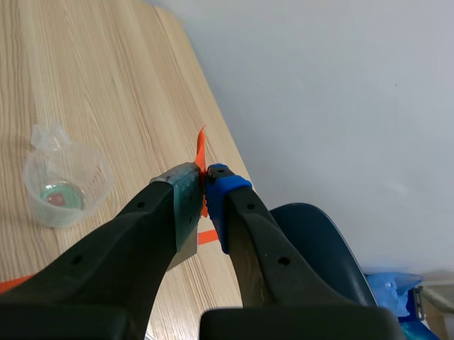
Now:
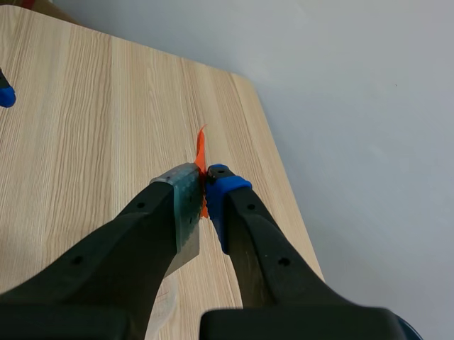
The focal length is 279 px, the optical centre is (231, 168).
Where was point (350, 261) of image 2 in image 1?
[285, 193]
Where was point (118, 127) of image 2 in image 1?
[35, 49]
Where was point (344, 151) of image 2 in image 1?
[270, 86]
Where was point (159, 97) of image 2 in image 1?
[78, 23]
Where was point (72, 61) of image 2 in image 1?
out of view
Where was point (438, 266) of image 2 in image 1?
[355, 186]
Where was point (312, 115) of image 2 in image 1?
[239, 51]
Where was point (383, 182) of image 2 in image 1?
[306, 113]
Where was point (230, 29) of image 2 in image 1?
out of view
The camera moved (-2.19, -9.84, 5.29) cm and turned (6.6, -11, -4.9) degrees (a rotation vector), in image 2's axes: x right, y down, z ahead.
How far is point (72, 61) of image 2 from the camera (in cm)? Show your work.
Same point in image 1: out of view, so can't triangulate
Depth by eye ≈ 53.0 cm
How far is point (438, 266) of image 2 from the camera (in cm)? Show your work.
Same point in image 1: (355, 186)
Lens distortion: too large to triangulate
Depth by eye ≈ 101.1 cm
